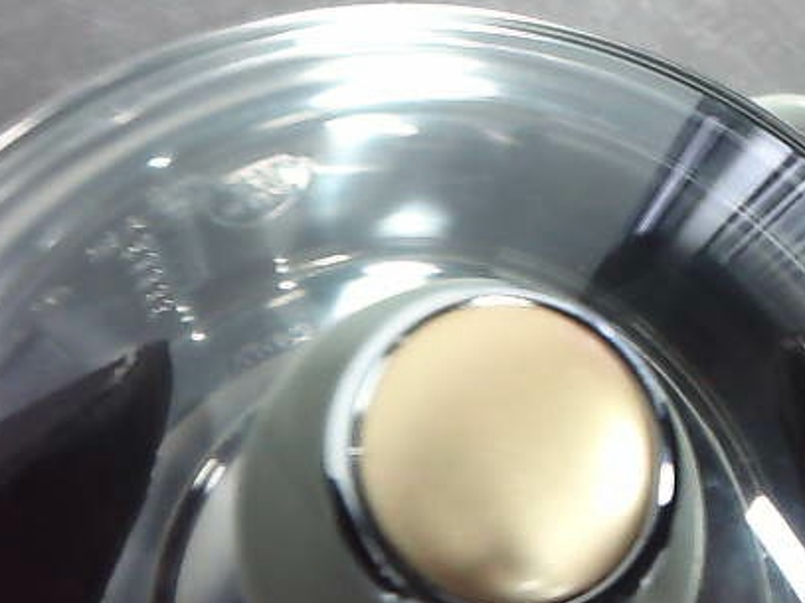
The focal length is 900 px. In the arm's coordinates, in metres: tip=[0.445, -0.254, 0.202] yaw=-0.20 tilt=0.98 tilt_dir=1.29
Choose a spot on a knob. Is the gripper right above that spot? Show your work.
Knob: at (513, 453)
Spot straight below the gripper: (476, 366)
Offset right in the picture ≈ 0.004 m
Offset up in the picture ≈ -0.015 m
Picture right, in the arm's axes = (cos(yaw), sin(yaw)) = (cos(-0.20), sin(-0.20)) = (0.980, -0.199)
Picture up, in the arm's axes = (-sin(yaw), cos(yaw)) = (0.199, 0.980)
Move = offset right × picture right + offset up × picture up = 0.004 × (0.980, -0.199) + (-0.015) × (0.199, 0.980) = (0.001, -0.015) m
Goal = tip + move = (0.445, -0.254) + (0.001, -0.015) = (0.446, -0.269) m
Distance to move = √(0.001² + (-0.015)²) = 0.015 m
Lined up (within 0.02 m)? 0.015 < 0.02, so yes
